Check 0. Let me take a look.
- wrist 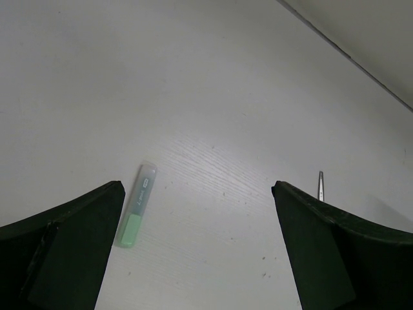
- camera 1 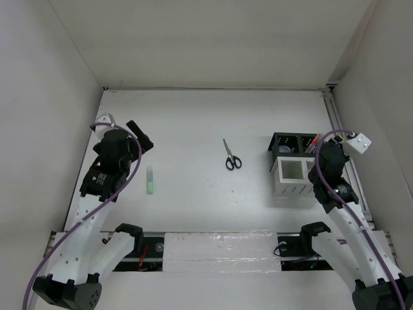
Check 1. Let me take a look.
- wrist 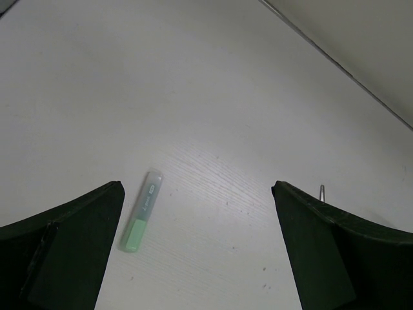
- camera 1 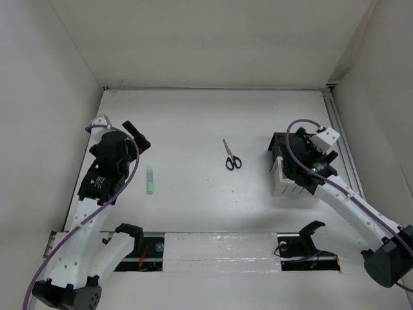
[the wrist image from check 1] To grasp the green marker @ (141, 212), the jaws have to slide left.
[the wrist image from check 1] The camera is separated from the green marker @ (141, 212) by 36 cm.
